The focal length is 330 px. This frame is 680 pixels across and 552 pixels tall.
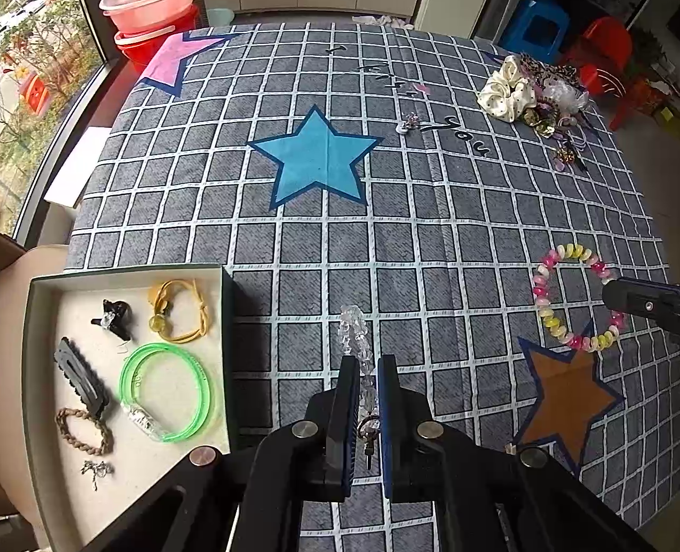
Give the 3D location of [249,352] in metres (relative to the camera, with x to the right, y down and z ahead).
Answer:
(-0.070, 0.058, 0.243)

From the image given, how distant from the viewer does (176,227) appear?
0.893 ft

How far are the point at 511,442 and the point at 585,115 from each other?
1.750ft

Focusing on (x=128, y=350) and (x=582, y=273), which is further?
(x=582, y=273)

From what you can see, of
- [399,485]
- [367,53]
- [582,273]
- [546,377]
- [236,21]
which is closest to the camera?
[399,485]

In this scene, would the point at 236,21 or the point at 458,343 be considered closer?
the point at 458,343

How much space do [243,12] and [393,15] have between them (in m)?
0.766

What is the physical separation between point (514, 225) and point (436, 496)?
305 millimetres

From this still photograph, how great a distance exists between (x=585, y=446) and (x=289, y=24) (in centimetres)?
67.4

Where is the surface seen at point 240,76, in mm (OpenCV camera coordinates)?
(-131, -249, 348)

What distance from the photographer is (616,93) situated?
1023 millimetres

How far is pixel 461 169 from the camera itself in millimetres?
317

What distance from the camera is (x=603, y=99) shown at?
1.321m

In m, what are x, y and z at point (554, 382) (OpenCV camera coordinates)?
(0.196, 0.099, 0.247)

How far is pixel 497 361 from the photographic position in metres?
0.253

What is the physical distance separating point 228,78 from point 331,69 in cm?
13.0

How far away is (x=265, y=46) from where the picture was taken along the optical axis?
0.378m

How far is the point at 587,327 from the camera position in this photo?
269mm

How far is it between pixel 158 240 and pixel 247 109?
0.572ft

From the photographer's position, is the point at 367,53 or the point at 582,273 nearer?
the point at 582,273

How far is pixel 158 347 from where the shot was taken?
22.9cm

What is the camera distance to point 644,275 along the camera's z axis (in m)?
0.303

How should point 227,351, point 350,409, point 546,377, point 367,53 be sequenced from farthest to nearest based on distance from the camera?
1. point 367,53
2. point 546,377
3. point 227,351
4. point 350,409
